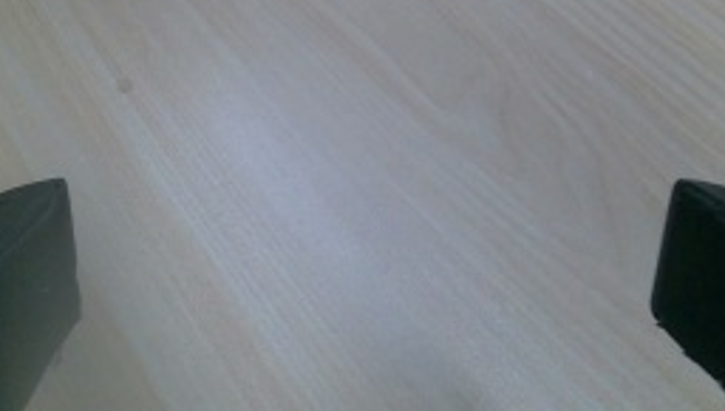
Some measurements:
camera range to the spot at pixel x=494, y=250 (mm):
190
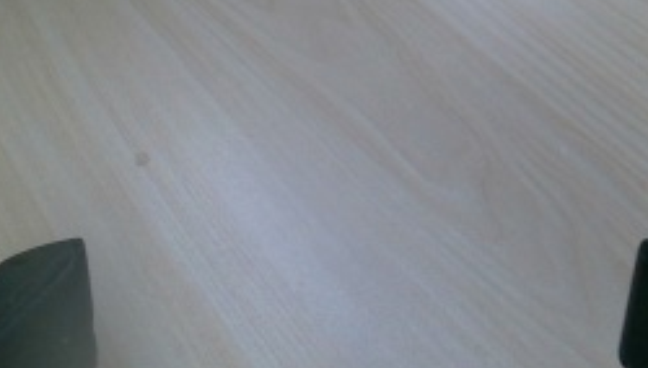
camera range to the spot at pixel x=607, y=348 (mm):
176
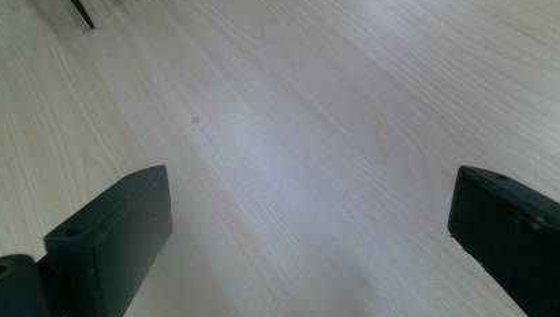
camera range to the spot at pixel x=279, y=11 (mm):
269
